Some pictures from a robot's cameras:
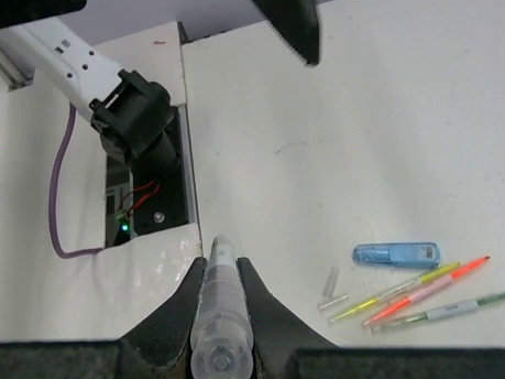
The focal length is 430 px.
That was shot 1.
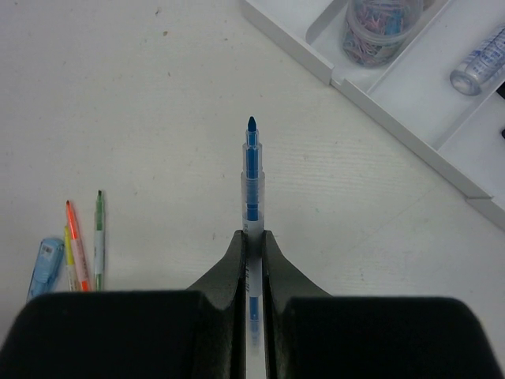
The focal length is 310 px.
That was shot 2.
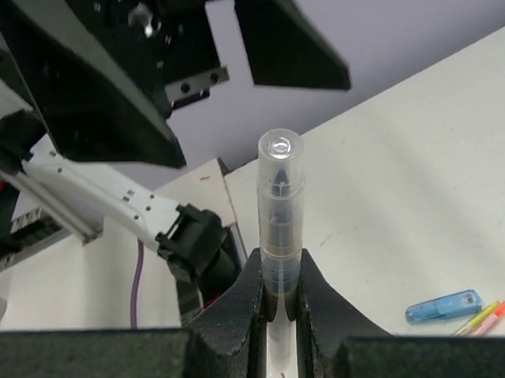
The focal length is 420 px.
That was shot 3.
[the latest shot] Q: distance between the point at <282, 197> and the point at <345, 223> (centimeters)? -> 55.9 centimeters
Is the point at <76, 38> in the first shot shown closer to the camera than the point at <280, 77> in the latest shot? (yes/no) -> no
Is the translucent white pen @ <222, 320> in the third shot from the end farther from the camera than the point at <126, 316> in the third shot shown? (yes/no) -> no
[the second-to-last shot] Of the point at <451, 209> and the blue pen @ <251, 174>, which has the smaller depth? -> the blue pen @ <251, 174>
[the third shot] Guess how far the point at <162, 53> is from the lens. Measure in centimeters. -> 23.0 centimeters
